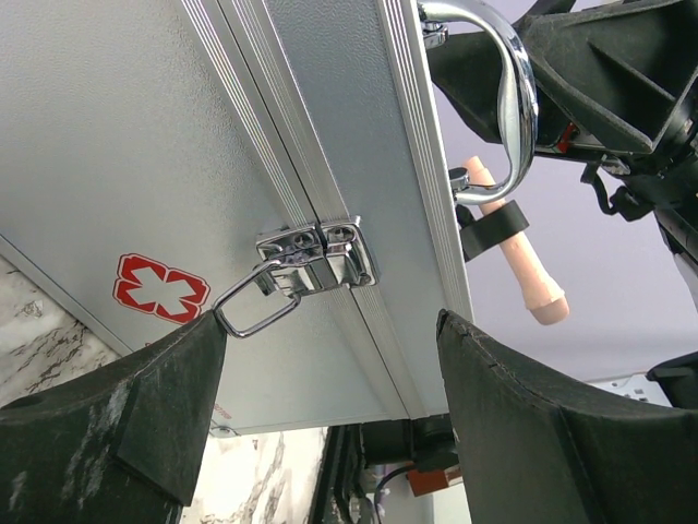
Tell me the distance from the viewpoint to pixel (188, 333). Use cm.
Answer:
about 11.8 cm
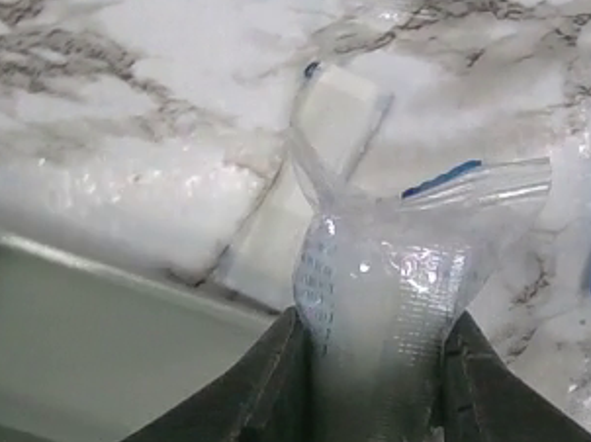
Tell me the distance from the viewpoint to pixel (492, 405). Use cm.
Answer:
about 9.2 cm
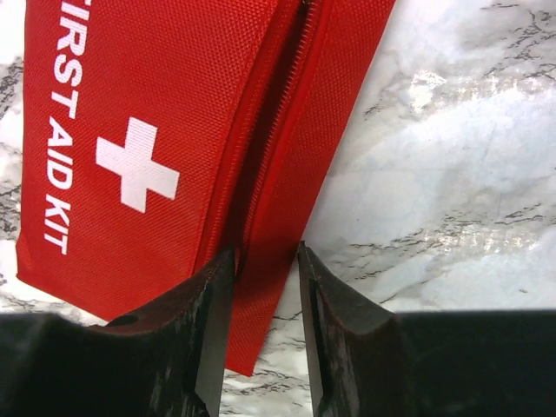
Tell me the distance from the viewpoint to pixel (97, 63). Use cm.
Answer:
about 12.3 cm
